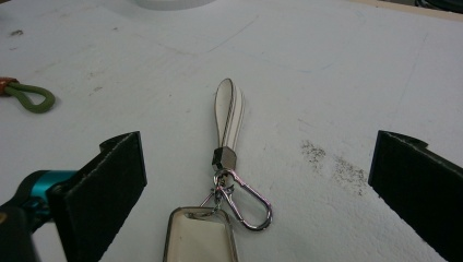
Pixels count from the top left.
the white strap real width (inches) = 0.9
